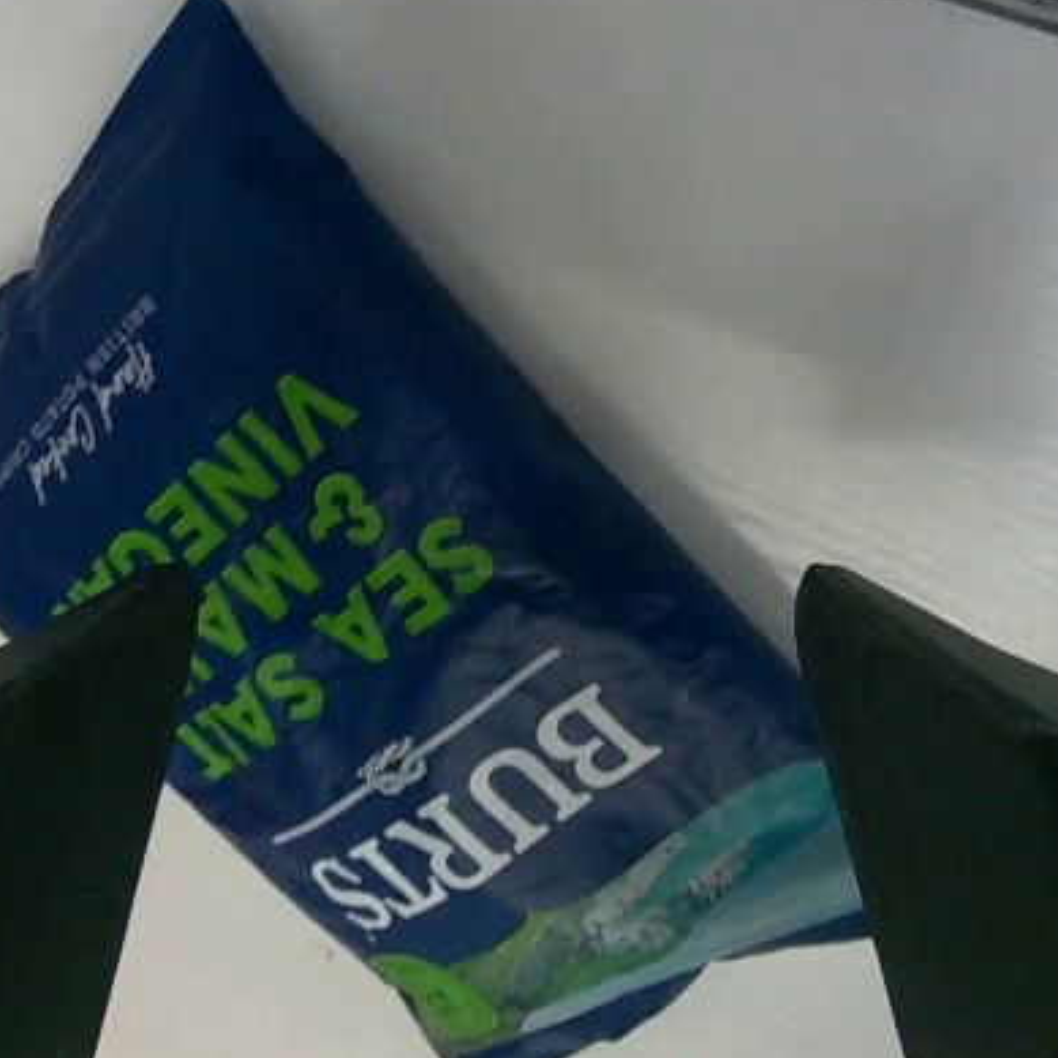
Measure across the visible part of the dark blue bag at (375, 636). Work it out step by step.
Physical size: about 18.1 cm
Edge pixels: (42, 246), (677, 991)
Size in the image = sqrt((677 - 42)^2 + (991 - 246)^2) = 979 px
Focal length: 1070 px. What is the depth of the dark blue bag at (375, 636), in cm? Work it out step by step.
Distance = focal length * physical size / size in the image = 1070 * 18.1 / 979 = 19.8 cm
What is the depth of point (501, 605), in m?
0.175
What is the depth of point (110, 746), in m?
0.118
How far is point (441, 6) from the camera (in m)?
0.165
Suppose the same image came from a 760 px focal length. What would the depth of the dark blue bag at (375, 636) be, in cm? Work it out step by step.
Distance = focal length * physical size / size in the image = 760 * 18.1 / 979 = 14.1 cm
